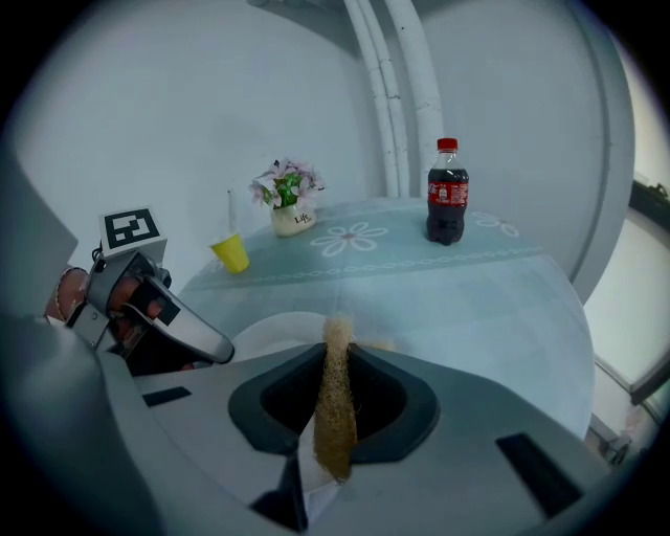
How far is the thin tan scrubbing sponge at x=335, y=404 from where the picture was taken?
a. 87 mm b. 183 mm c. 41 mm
a
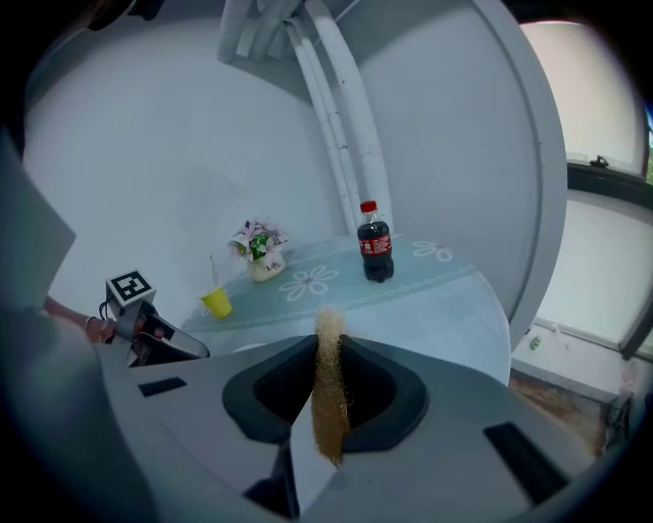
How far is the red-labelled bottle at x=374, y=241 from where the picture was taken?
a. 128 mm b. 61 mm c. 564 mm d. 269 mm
d
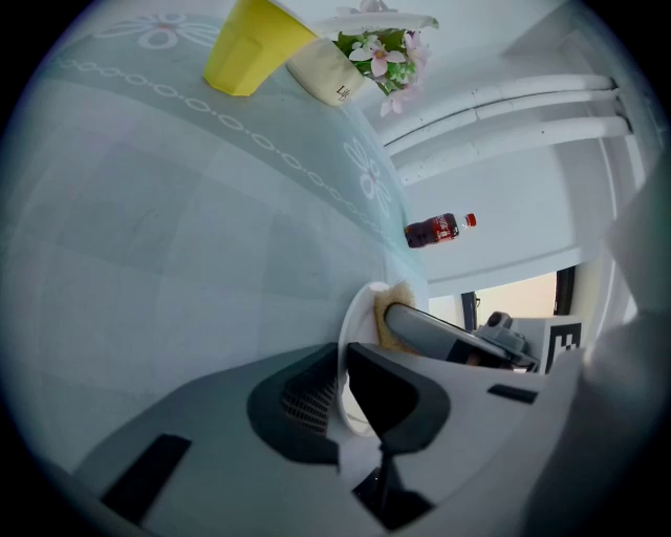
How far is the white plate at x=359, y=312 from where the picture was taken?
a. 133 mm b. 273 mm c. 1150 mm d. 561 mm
a
